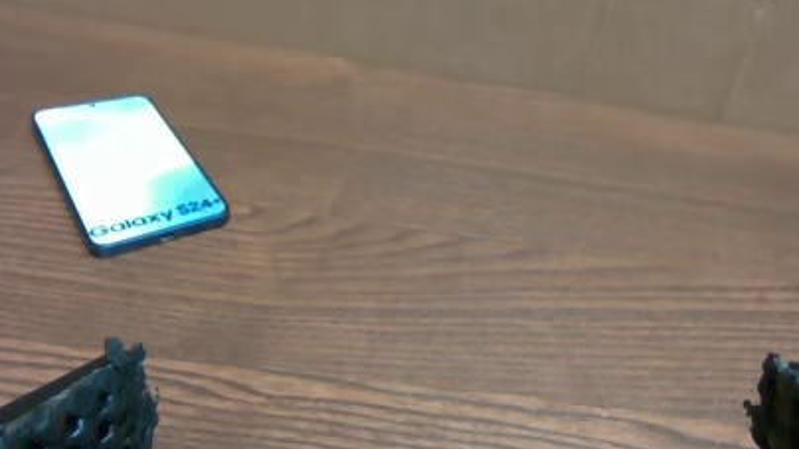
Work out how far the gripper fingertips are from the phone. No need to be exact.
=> 0.33 m
